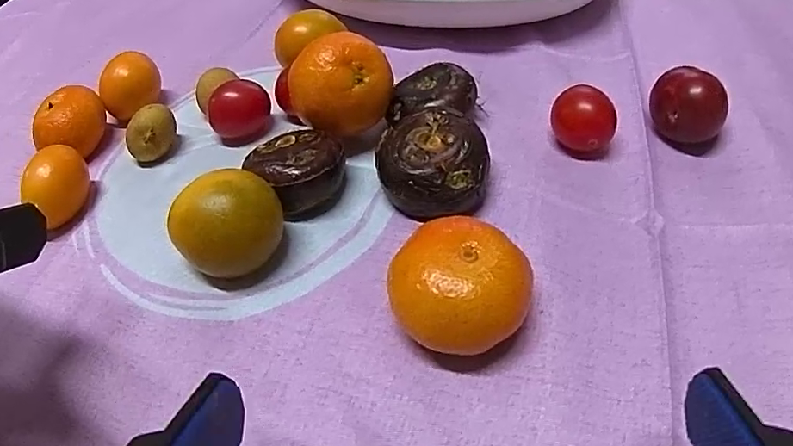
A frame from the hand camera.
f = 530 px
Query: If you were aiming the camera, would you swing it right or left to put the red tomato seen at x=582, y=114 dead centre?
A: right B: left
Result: A
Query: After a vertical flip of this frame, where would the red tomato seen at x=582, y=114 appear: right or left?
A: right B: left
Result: A
